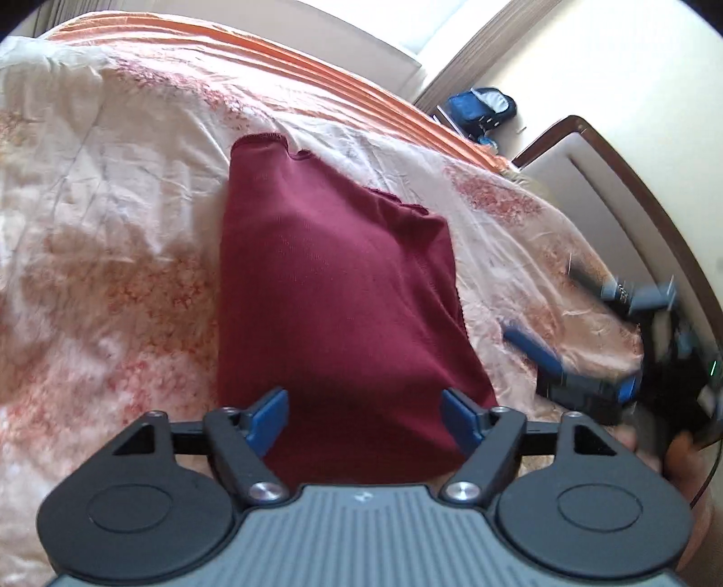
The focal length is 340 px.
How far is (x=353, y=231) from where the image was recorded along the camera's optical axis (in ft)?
0.800

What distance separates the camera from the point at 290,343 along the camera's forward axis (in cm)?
17.2

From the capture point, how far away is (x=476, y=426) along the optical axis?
99 mm

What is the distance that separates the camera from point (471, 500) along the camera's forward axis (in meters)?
0.057

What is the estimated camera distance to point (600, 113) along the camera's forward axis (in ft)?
4.242

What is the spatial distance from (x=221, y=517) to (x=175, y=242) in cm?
19.8

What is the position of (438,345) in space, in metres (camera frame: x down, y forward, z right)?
(0.023, 0.250, 0.056)

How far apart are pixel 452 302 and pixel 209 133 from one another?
0.269m

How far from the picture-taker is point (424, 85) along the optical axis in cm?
208.9

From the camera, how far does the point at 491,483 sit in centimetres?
6.2

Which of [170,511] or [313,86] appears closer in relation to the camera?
[170,511]

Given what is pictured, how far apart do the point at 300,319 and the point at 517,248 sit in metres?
0.502

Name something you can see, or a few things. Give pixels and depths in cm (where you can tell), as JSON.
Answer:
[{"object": "blue bag", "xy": [478, 108], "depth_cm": 180.2}, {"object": "wooden-framed headboard", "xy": [633, 190], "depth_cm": 115.1}, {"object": "orange striped band", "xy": [319, 74]}, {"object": "dark red garment", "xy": [334, 289], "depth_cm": 19.8}]

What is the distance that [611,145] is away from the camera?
1.234m

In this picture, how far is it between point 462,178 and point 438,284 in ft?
1.292

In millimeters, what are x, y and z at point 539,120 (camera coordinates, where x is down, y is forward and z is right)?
(-1249, 1672, 1117)
